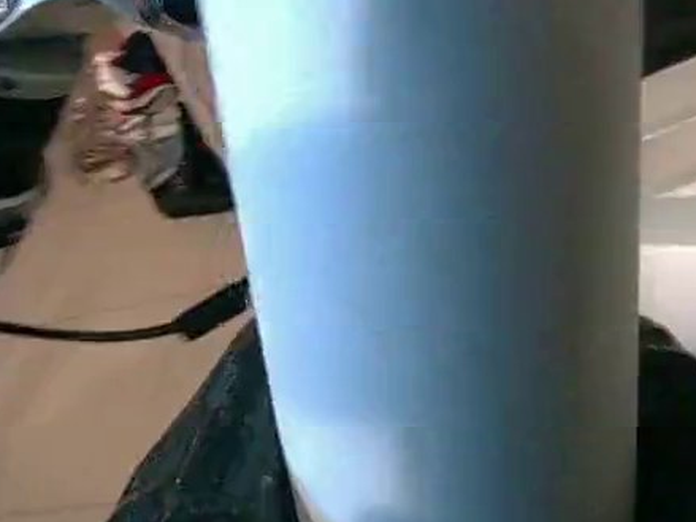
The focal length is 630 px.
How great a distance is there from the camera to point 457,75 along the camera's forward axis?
4.9cm

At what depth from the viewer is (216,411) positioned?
71 millimetres

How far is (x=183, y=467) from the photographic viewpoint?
0.213 ft

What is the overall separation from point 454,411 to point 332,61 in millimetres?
33

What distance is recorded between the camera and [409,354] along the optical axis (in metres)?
0.056

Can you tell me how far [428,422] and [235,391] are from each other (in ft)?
0.083

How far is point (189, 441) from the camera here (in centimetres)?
6.8

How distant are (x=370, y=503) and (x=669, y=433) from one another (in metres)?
0.035

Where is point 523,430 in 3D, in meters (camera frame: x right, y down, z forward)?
(0.017, 0.016, 0.059)

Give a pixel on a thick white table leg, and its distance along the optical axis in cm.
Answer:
(432, 259), 5.4 cm

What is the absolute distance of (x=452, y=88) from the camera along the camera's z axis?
0.050m

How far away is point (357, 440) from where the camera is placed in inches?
2.43

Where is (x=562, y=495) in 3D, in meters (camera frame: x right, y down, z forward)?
(0.022, 0.024, 0.062)

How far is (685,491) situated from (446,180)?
4.4cm

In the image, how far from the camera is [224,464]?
0.065 meters
